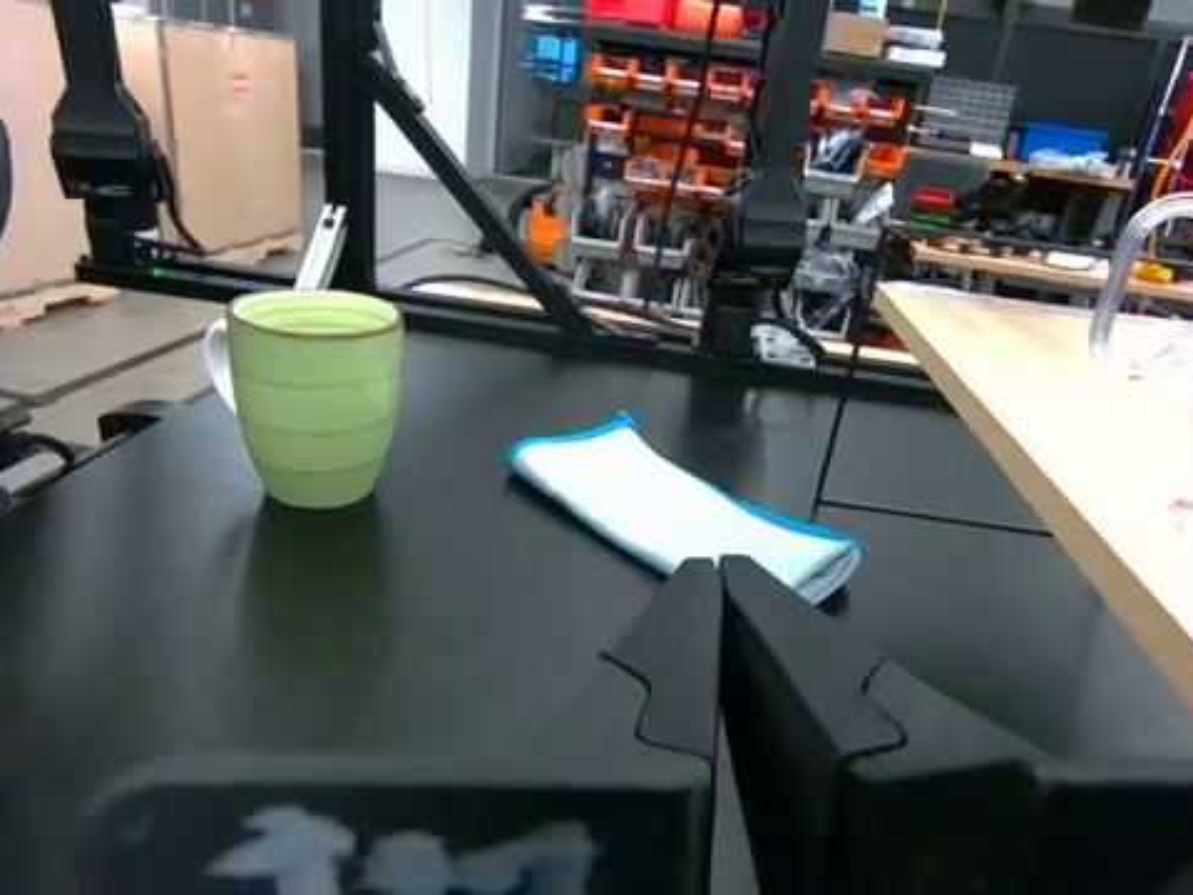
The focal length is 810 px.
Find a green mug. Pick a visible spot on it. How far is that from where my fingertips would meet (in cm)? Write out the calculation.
Where the fingertips would meet: at (719, 580), depth ~ 10.9 cm
Green mug: at (301, 349), depth ~ 40.1 cm
Ahead = object depth - fingertip depth = 40.1 - 10.9 = 29.2 cm
Right of the fingertips ~ -18.0 cm
Down from the fingertips ~ -6.6 cm
Straight-line distance = sqrt(ahead**2 + right**2 + down**2) = sqrt(29.2**2 + (-18.0)**2 + (-6.6)**2) = 34.9 cm
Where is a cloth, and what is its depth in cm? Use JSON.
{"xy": [667, 518], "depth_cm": 46.2}
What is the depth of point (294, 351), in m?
0.401
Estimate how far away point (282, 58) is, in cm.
333.3
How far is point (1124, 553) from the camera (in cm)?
19.2
